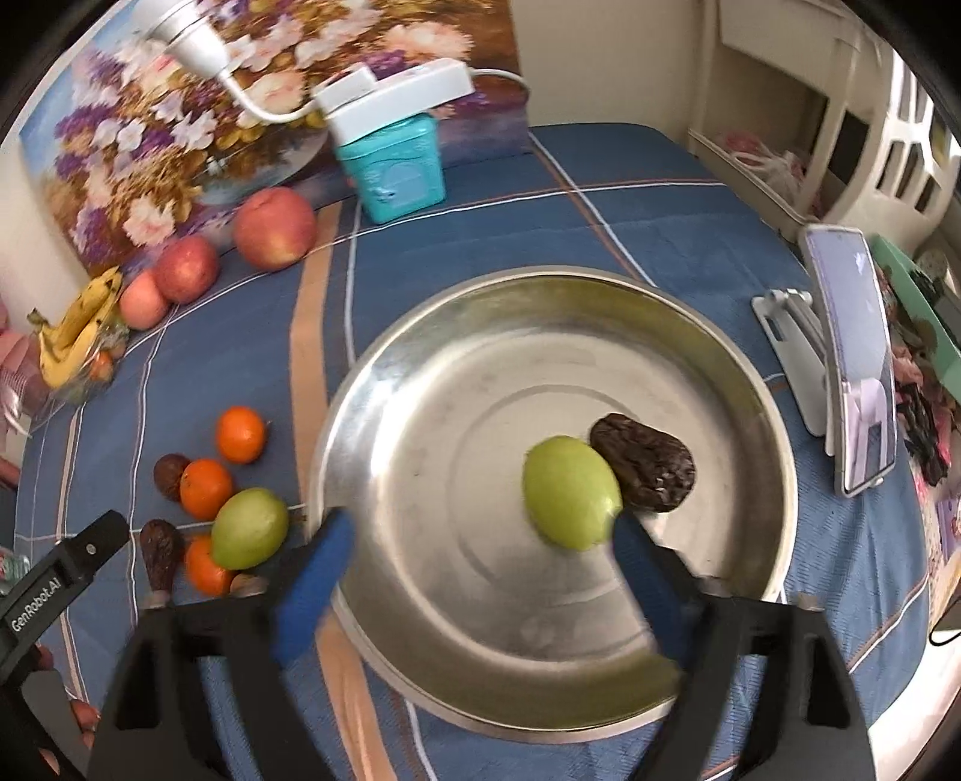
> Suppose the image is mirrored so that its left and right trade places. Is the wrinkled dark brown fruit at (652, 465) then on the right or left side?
left
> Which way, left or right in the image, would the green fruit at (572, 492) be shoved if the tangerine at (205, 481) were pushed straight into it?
right
